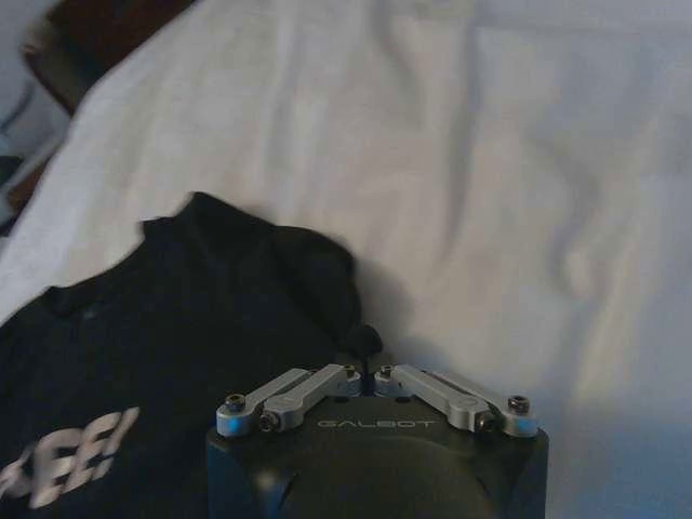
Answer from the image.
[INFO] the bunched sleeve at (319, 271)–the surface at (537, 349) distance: 13.8 cm
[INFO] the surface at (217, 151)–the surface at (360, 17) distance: 21.1 cm
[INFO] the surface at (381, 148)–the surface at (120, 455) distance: 28.6 cm
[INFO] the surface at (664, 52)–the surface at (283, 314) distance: 26.9 cm
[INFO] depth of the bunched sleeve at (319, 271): 27.5 cm
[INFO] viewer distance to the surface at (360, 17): 43.4 cm
